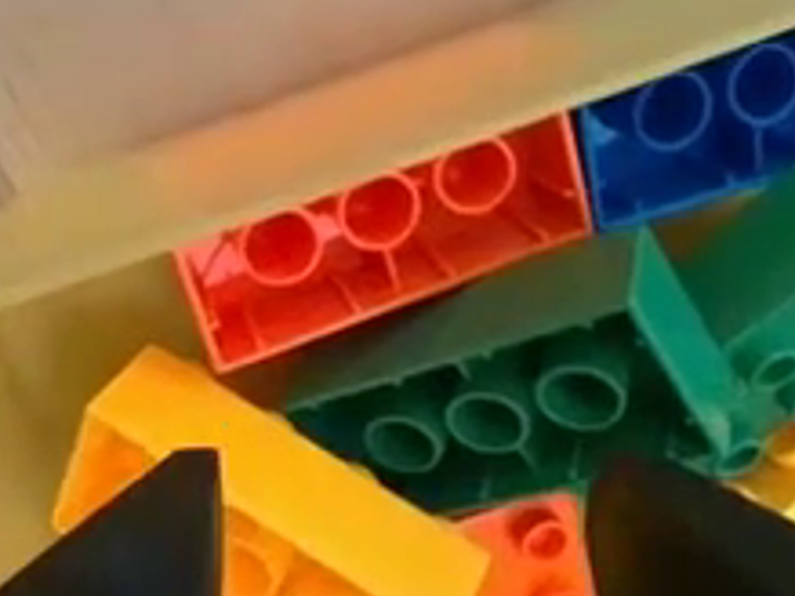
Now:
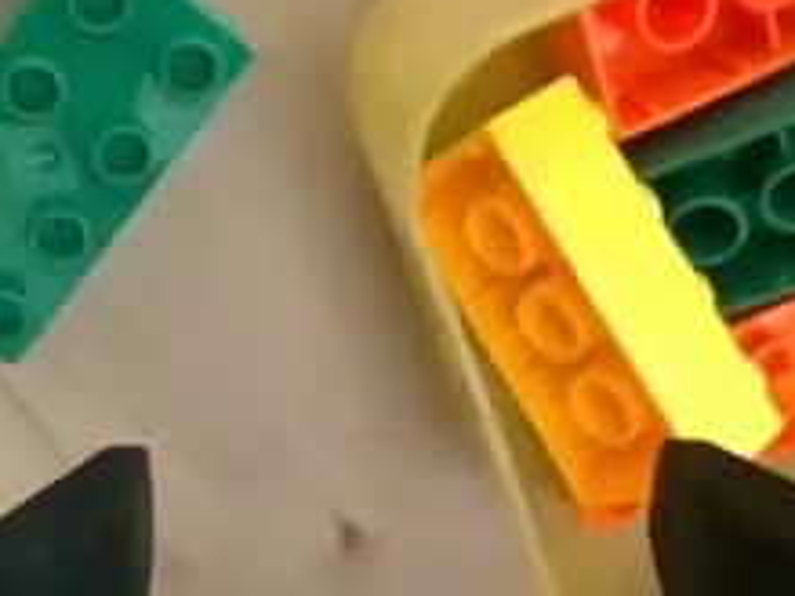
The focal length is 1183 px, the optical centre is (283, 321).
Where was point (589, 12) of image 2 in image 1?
[183, 249]
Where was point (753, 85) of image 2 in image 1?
[373, 321]
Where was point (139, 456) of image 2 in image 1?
on the gripper
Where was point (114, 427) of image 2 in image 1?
out of view
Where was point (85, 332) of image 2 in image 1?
out of view
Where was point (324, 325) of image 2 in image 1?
out of view
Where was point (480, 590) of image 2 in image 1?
out of view
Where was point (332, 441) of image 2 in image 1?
out of view
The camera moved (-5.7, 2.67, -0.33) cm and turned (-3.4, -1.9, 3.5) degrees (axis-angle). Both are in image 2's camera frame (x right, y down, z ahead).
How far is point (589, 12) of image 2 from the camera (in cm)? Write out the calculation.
Match in image 1: (183, 249)
Lens distortion: small
With the camera's turn undone = (183, 249) rotated by (3.4, 1.9, -3.5) degrees = (216, 184)
Disparity in x = 216 - 589 = -373 px
Pixels from centre = 216 - 283 = -67 px
Depth = (focal length * move right - pixels from centre * move ahead) / disparity = (1183 * (-5.7) - (-67) * (-0.33)) / (-373) = (-6743.1 - 22.11) / (-373) = -6765.21 / (-373) = 18.1 cm
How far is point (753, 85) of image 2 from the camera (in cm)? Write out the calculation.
Match in image 1: (373, 321)
Lens distortion: small
With the camera's turn undone = (373, 321) rotated by (3.4, 1.9, -3.5) degrees = (410, 244)
Disparity in x = 410 - 753 = -343 px
Pixels from centre = 410 - 283 = 127 px
Depth = (focal length * move right - pixels from centre * move ahead) / disparity = (1183 * (-5.7) - 127 * (-0.33)) / (-343) = (-6743.1 - (-41.91)) / (-343) = -6701.19 / (-343) = 19.5 cm
